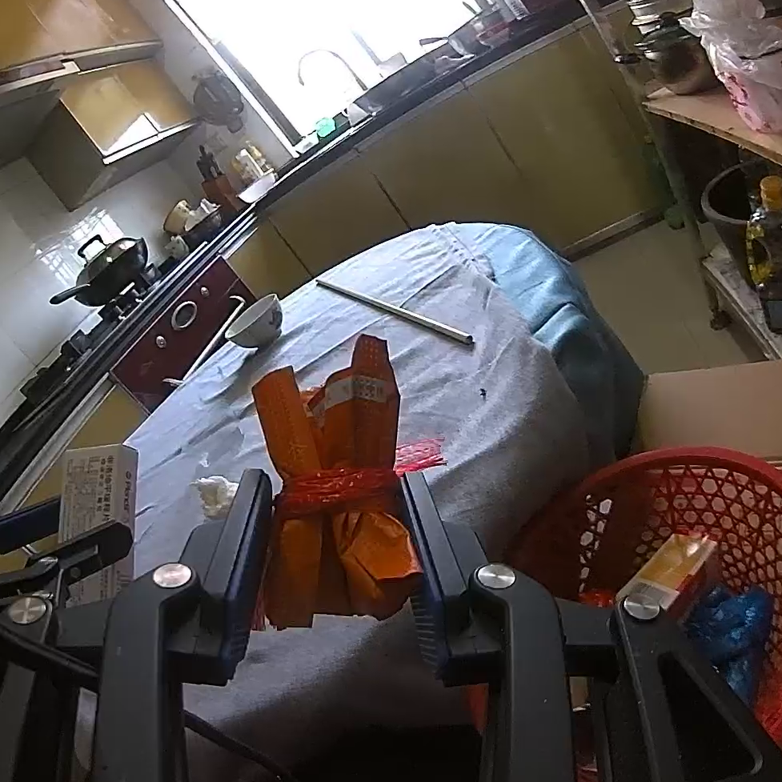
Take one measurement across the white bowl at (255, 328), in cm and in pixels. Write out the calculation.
Real size ≈ 10.1 cm
Edge pixels: (236, 343), (281, 307)
Size in the image = sqrt((281 - 236)^2 + (343 - 307)^2) = 58 px
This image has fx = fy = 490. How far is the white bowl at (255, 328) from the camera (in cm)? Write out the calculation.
Depth = focal length * real size / size in the image = 490 * 10.1 / 58 = 85.3 cm
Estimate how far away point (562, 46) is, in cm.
115.1
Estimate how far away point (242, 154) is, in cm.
201.8
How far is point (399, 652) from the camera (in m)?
0.259
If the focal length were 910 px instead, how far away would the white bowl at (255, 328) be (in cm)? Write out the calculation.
Depth = focal length * real size / size in the image = 910 * 10.1 / 58 = 158.5 cm
